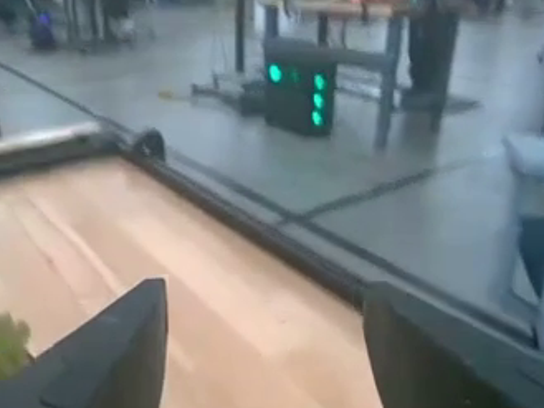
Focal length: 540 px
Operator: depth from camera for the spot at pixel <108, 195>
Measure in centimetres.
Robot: 67.4
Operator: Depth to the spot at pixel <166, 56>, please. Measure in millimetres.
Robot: 5390
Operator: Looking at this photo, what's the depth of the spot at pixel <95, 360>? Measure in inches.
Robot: 2.6
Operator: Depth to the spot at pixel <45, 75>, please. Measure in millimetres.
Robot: 4692
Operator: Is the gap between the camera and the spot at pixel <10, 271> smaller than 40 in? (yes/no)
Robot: Yes
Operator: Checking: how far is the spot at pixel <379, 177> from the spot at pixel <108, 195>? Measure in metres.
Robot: 2.875
